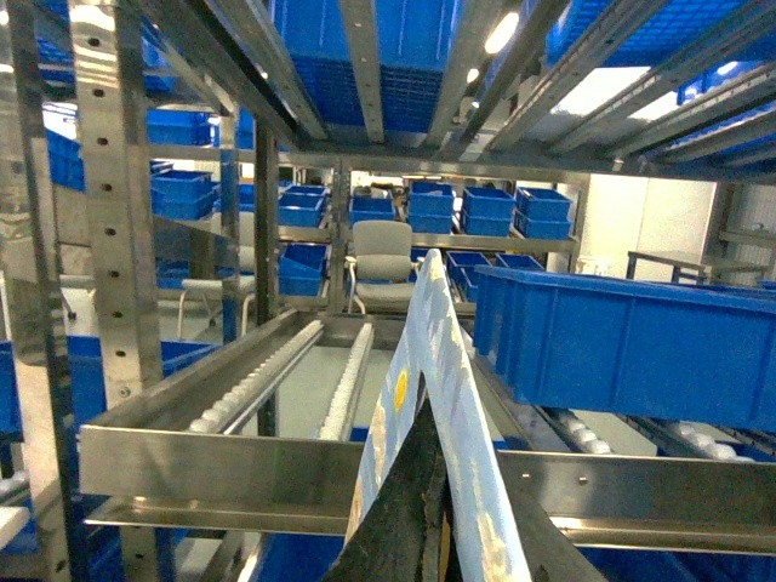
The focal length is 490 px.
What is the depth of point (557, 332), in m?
0.637
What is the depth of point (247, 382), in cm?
76.2
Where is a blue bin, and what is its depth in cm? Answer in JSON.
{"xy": [602, 344], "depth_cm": 62.8}
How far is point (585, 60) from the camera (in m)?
0.687
